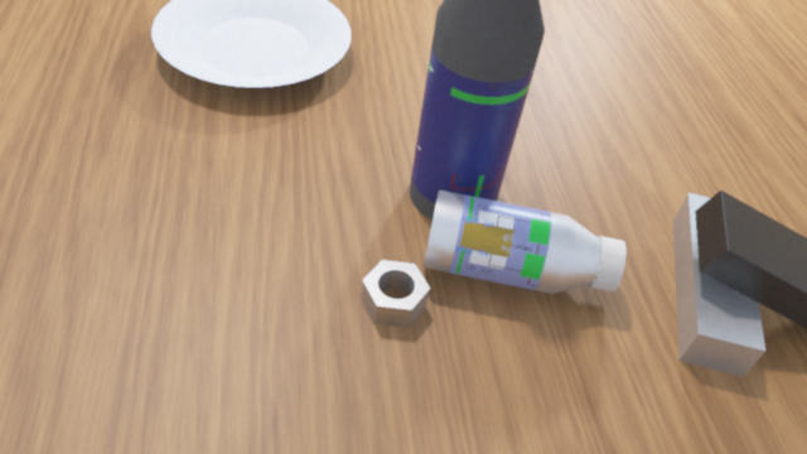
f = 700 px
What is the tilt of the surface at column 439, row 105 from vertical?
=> 0°
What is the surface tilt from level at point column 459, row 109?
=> 90°
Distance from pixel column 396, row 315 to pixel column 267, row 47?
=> 274 mm
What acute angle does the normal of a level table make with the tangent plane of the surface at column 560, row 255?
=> 45°
